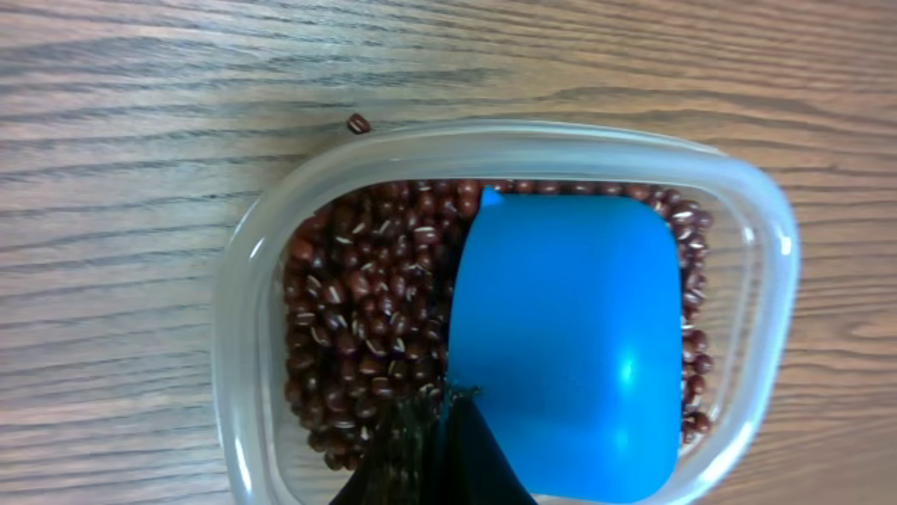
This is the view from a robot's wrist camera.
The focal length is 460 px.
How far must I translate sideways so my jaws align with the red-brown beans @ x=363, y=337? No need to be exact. Left 2 centimeters
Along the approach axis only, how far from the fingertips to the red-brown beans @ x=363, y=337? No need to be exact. 3 centimeters
